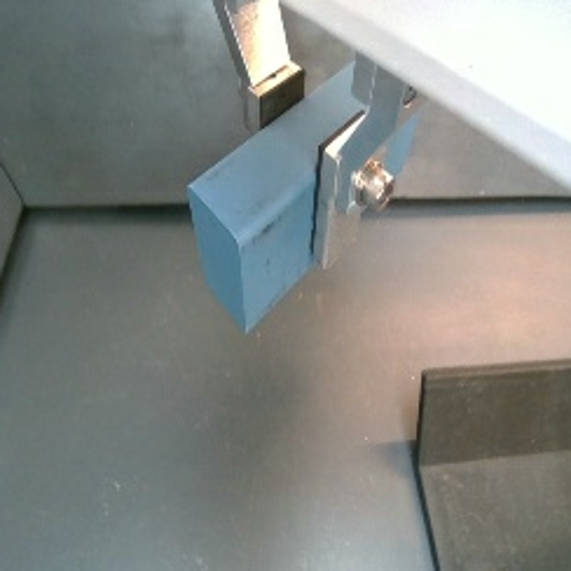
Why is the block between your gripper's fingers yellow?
The block between my gripper's fingers is actually blue, not yellow.
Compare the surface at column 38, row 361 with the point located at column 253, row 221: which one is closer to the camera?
The point located at column 253, row 221.
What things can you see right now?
Blue block, metal gripper, grey bin, dark angled piece
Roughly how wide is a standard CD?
A standard CD is about 12 centimetres across.
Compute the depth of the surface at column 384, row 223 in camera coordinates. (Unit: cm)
Around 28.4 cm.
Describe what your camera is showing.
A metal gripper is holding a blue rectangular block above a grey surface with raised walls, with a dark angled piece at the lower right.
